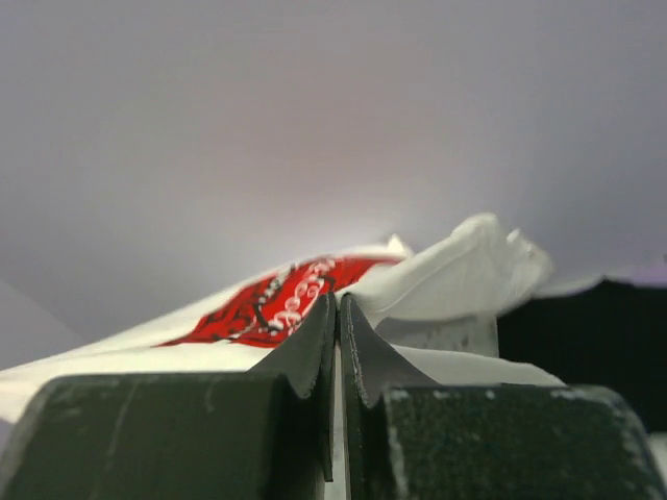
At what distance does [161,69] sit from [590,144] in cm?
55.5

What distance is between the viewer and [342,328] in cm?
11.3

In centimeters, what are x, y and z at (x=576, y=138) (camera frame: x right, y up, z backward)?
(30.7, 15.5, -53.1)

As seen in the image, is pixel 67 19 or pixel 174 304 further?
pixel 174 304

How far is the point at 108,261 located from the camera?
2.403ft

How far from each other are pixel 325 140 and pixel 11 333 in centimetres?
73.5

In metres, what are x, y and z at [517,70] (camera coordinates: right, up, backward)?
(0.206, 0.218, -0.476)

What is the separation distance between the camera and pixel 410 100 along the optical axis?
0.51 m

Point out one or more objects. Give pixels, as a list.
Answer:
- cloth (459, 275)

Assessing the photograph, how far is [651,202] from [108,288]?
0.93m

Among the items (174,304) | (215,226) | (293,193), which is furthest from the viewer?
(174,304)

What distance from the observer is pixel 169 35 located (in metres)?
0.47

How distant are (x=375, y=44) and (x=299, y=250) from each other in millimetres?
342

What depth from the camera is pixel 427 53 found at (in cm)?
46.8

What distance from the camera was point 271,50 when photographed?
0.47 meters

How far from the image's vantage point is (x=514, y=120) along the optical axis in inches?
20.37

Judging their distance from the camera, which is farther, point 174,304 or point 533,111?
point 174,304

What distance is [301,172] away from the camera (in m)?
0.58
